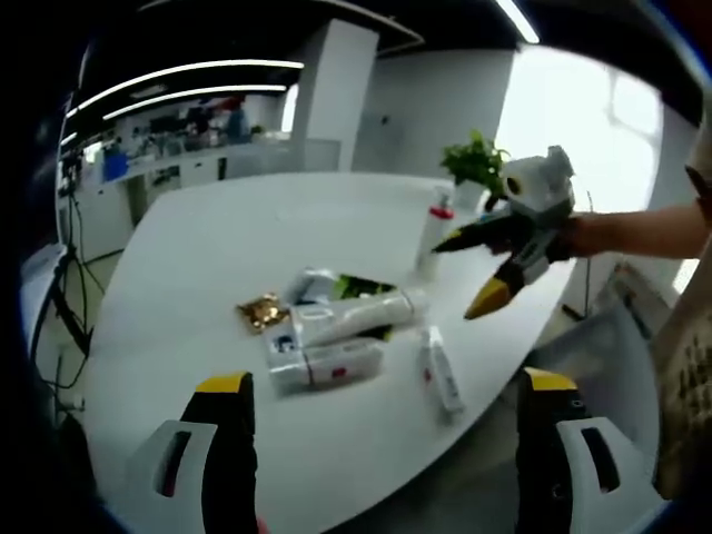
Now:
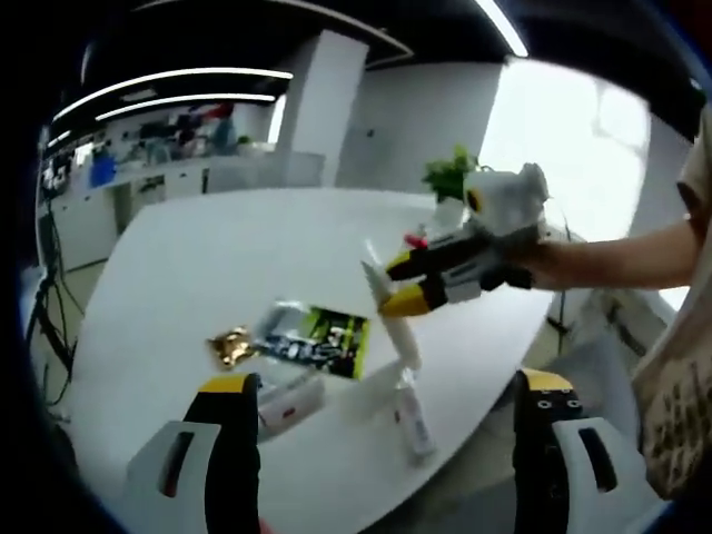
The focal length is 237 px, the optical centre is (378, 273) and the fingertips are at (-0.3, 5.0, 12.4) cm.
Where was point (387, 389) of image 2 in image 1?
[416, 349]
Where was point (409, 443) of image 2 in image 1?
[440, 398]
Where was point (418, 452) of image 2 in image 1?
[448, 408]
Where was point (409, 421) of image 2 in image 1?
[440, 377]
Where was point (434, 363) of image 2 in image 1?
[459, 326]
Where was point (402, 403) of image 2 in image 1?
[431, 361]
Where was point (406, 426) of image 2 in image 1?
[436, 382]
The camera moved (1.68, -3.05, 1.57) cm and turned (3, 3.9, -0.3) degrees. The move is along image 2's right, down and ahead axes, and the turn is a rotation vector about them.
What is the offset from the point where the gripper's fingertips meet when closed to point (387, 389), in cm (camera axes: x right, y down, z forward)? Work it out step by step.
In image 1: (416, 349)
Lens distortion: too large to triangulate
Depth: about 27.0 cm
Right of the camera: about 1.1 cm
Down from the camera: about 14.5 cm
Offset = (right, down, depth) - fingertips = (1.1, 14.5, 27.0) - (-0.3, 5.0, 12.4) = (1.4, 9.5, 14.6) cm
Is that point where the fingertips would close? no
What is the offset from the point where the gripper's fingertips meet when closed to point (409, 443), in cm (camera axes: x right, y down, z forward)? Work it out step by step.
In image 1: (440, 398)
Lens distortion: too large to triangulate
Depth: about 20.8 cm
Right of the camera: about 3.4 cm
Down from the camera: about 18.5 cm
Offset = (right, down, depth) - fingertips = (3.4, 18.5, 20.8) - (-0.3, 5.0, 12.4) = (3.7, 13.5, 8.4) cm
Is that point where the fingertips would close? no
